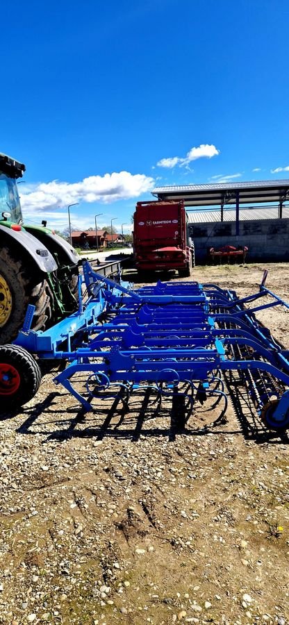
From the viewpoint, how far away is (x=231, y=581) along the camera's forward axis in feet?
6.07

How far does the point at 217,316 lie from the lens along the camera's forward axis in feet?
14.5

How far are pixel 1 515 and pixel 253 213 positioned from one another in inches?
1452

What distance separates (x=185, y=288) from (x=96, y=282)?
1.65 m

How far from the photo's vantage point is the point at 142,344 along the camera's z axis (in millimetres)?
3893

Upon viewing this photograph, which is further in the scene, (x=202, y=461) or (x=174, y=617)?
(x=202, y=461)

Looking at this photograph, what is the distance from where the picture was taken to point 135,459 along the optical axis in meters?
2.84

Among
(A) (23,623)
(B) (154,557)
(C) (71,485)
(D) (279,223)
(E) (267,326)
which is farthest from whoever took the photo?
(D) (279,223)

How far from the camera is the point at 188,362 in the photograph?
3.28 metres

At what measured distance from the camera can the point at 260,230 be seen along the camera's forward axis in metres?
19.8

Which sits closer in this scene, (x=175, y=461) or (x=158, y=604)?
(x=158, y=604)

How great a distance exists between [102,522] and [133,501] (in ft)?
0.81

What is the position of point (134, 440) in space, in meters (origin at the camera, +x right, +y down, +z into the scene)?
(-0.08, 1.05, 3.09)

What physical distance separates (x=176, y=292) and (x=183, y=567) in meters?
4.89

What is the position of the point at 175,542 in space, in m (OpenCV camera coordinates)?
(0.17, 1.27, 2.09)

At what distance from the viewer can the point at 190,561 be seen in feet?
6.45

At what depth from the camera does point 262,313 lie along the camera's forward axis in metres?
7.48

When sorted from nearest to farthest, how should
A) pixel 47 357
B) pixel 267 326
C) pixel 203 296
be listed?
pixel 47 357 → pixel 203 296 → pixel 267 326

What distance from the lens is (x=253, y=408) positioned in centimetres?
360

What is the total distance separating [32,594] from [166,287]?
4.97m

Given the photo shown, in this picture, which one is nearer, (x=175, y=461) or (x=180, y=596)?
(x=180, y=596)

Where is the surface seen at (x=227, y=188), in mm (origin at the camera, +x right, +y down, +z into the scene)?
(4797, -7165, 21844)

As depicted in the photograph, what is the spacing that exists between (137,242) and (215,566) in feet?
38.3
